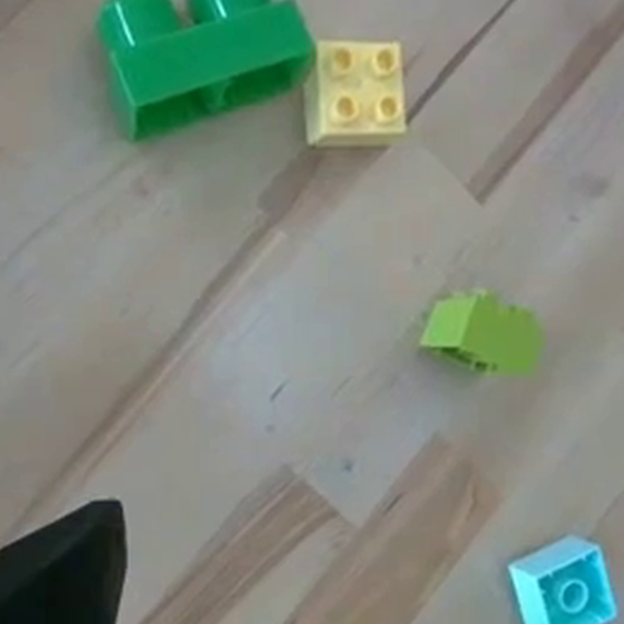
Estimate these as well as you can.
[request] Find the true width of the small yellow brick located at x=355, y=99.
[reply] Roughly 3.4 centimeters
